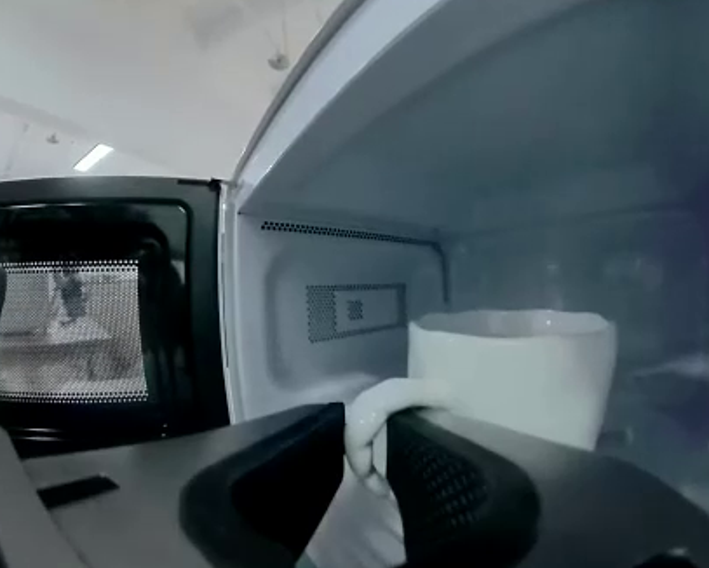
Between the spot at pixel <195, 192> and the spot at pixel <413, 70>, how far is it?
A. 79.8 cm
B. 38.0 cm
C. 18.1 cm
C. 18.1 cm

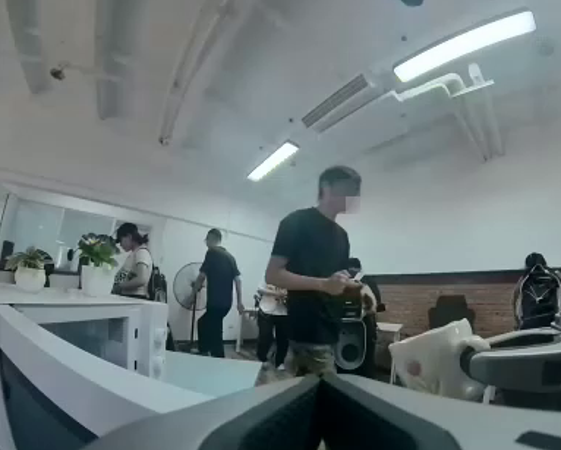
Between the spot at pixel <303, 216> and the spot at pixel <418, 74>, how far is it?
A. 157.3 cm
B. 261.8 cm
A. 157.3 cm

